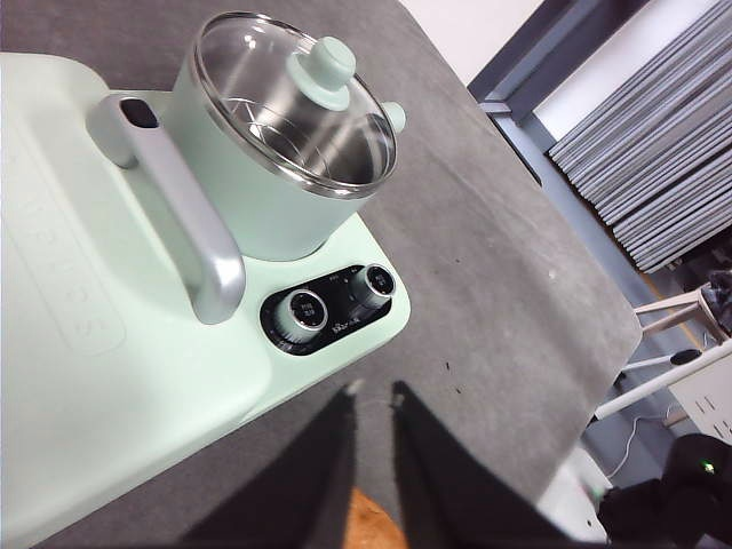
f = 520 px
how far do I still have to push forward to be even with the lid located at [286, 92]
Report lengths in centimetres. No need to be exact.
26 cm
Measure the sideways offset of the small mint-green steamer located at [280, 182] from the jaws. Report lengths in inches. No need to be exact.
left 2 in
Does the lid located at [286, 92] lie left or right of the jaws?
left
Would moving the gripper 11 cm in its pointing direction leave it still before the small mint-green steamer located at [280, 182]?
yes
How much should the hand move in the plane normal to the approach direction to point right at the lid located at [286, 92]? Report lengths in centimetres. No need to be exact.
left 6 cm, then up 6 cm
